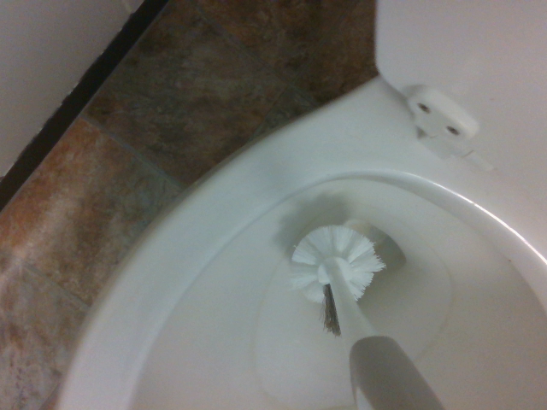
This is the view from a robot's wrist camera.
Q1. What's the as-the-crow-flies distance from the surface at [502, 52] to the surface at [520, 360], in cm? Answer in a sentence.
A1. My estimate is 28.6 centimetres.

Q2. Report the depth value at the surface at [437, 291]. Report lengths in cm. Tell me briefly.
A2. Around 49.2 centimetres.

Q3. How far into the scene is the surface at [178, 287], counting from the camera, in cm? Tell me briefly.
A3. About 31.8 centimetres from the camera.

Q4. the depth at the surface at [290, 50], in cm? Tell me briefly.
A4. Approximately 68.4 centimetres.

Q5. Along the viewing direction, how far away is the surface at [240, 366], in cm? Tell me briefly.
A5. About 45.3 centimetres from the camera.

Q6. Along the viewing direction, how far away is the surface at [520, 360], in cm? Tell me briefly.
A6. Looks like 40.7 centimetres.

